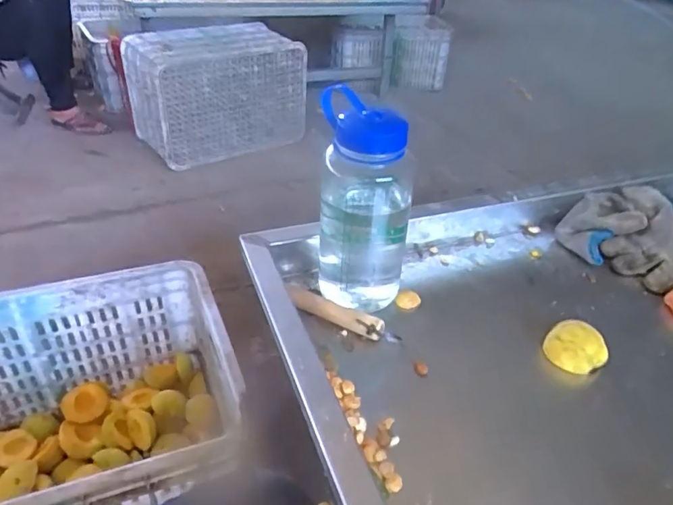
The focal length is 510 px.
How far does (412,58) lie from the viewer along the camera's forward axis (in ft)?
7.574

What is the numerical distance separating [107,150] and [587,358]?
1.631 m

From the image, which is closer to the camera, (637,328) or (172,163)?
(637,328)

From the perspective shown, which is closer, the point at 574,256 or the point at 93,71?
the point at 574,256

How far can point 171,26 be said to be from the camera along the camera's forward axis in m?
1.616

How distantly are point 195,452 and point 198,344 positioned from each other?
382 mm

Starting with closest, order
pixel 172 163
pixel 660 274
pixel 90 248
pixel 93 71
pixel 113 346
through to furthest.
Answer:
pixel 660 274, pixel 113 346, pixel 90 248, pixel 172 163, pixel 93 71

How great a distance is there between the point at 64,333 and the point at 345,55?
1.893 meters

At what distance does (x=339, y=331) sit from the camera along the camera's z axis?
1.749ft

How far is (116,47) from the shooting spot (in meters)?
1.740

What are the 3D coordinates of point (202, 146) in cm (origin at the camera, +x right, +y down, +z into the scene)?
(-42.9, -33.9, 163.2)

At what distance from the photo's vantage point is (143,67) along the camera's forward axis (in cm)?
145.1

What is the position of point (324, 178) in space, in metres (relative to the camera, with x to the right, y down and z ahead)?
(-0.013, -0.077, 0.532)

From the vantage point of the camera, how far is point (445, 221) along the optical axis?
0.649 m

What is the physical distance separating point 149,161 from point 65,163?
24.7cm

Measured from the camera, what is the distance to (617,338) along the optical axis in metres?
0.562

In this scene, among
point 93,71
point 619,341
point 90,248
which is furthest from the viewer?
point 93,71

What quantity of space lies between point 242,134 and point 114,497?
1.316m

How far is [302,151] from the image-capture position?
1851mm

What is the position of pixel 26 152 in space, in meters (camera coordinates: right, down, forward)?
(-1.017, -0.327, 1.671)

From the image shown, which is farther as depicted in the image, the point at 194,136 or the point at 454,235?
the point at 194,136

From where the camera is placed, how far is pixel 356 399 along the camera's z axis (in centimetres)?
46.0

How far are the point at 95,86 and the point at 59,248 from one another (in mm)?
958
